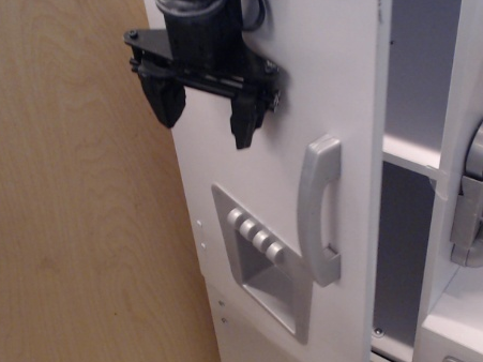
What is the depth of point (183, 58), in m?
0.397
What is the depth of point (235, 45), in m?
0.411
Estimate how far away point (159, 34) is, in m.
0.415
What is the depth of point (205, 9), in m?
0.360
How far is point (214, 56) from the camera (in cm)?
39.2
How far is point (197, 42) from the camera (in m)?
0.382
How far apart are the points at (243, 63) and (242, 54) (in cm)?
0.9
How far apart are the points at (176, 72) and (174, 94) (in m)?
0.027
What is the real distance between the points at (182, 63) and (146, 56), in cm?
3.4
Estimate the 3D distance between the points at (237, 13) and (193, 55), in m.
0.041
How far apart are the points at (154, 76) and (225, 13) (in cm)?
6.6
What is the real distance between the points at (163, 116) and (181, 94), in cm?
2.3
